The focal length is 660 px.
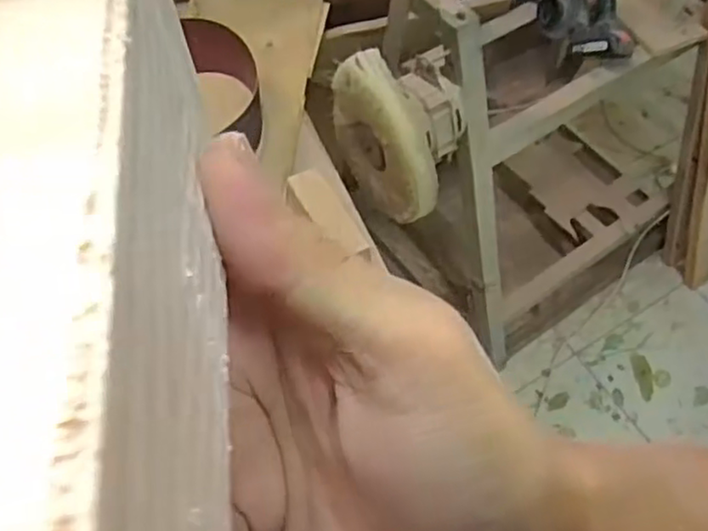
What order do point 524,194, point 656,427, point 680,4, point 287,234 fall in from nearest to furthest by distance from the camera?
1. point 287,234
2. point 680,4
3. point 656,427
4. point 524,194

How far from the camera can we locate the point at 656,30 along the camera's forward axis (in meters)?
1.277

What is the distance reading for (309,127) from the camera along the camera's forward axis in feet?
3.505

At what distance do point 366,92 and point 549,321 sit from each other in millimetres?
909

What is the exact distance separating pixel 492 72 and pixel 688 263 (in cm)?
90.5

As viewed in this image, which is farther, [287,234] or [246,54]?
[246,54]

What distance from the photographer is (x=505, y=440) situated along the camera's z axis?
145 millimetres

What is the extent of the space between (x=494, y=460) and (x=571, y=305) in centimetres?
155.0

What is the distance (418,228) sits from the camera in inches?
72.41

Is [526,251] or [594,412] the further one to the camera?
[526,251]

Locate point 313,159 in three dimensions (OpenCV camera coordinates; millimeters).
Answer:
(-58, -160, 1020)

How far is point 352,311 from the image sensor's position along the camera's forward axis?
0.141 metres

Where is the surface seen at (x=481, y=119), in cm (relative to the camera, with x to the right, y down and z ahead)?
(21.0, -23.7, 106.8)

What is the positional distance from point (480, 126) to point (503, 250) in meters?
0.697

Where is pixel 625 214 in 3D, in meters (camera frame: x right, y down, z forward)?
(0.679, -0.127, 1.590)

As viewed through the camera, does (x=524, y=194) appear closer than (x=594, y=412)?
No

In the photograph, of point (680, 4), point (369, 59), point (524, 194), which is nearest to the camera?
point (369, 59)

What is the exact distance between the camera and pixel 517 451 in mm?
147

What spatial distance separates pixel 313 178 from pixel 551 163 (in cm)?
94.5

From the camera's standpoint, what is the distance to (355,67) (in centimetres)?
94.7

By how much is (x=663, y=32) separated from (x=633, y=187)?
2.213 ft

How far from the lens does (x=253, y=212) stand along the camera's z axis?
141mm

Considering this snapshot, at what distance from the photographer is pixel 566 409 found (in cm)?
148.4
